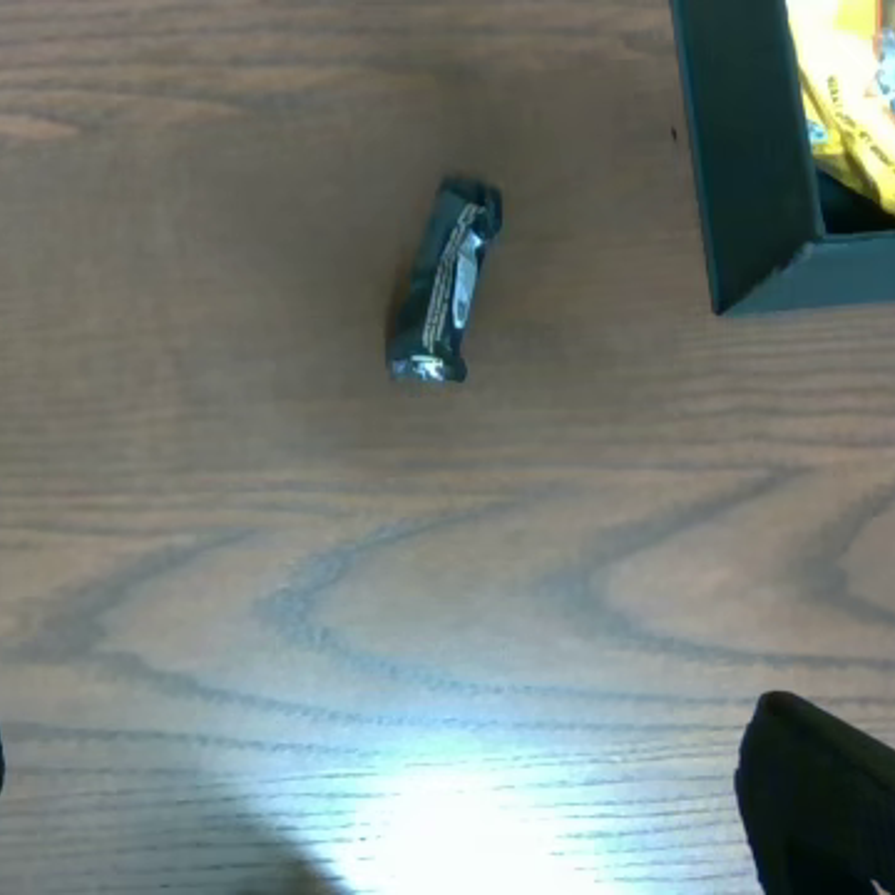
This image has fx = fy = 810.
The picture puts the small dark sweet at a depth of 31.3 centimetres.
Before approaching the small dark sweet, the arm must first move 3.9 centimetres to the right and 1.2 centimetres up.
